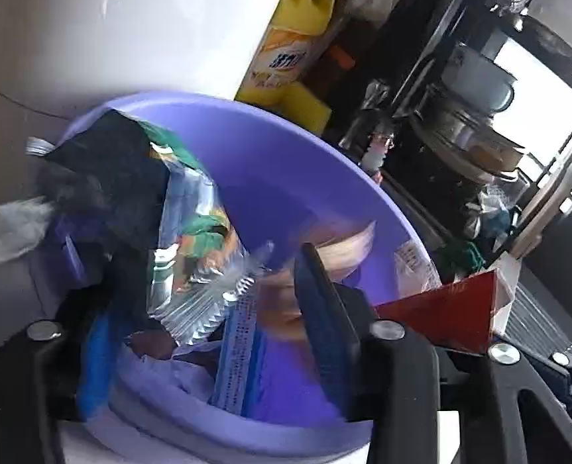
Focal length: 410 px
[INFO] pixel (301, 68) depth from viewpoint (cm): 60.9
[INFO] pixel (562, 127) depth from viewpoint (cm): 66.9
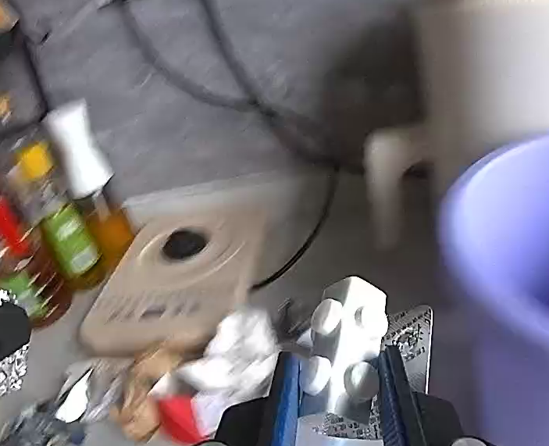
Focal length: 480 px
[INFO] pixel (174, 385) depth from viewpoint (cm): 33.6
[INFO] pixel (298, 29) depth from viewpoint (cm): 48.3
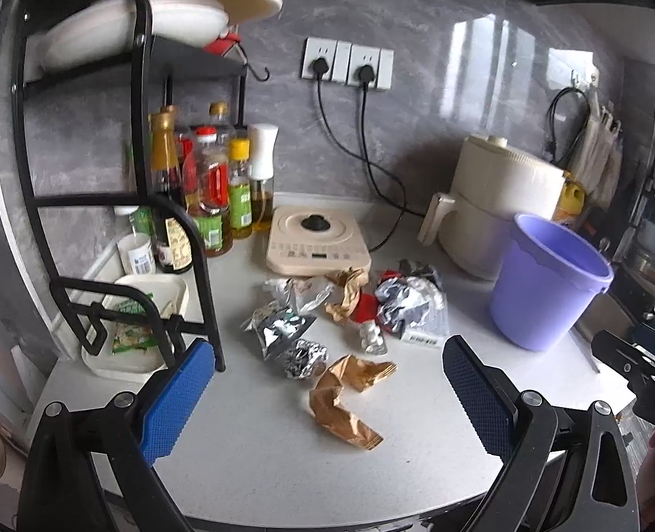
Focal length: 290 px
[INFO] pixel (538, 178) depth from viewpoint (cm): 38.5
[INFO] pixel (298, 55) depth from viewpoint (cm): 44.6
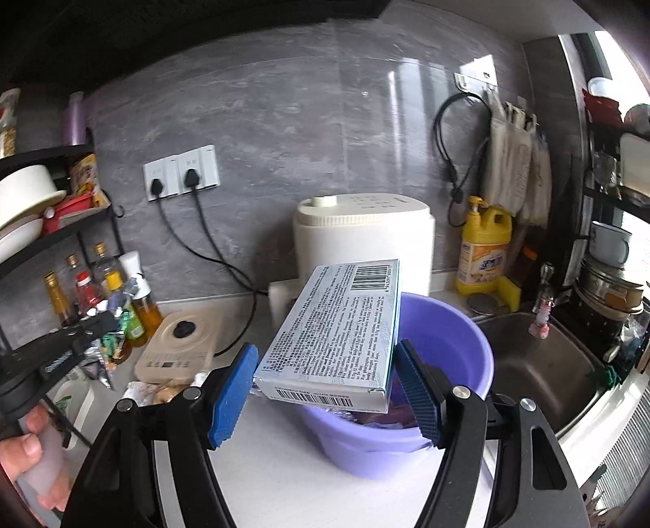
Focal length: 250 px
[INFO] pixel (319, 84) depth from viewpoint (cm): 38.4
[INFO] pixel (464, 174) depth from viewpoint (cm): 48.1
